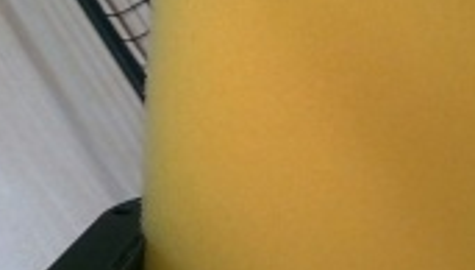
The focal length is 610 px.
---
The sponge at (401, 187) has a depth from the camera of 7.5 cm.
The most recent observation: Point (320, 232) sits 7.5 cm from the camera.
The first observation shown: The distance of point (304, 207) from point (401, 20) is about 2.7 cm.
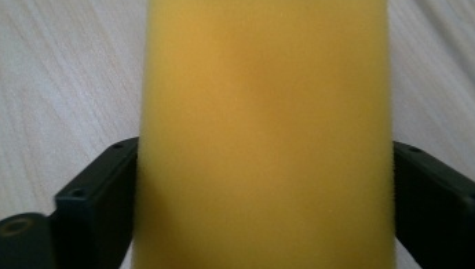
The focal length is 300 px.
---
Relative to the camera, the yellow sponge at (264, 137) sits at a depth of 7.8 cm.
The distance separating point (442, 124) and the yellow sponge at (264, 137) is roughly 8.1 cm.
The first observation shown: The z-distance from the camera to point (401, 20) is 7.7 cm.
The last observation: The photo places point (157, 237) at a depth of 7.8 cm.
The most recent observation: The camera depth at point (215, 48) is 7.8 cm.
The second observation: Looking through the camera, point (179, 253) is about 7.7 cm away.
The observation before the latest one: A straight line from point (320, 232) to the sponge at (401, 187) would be 1.2 cm long.
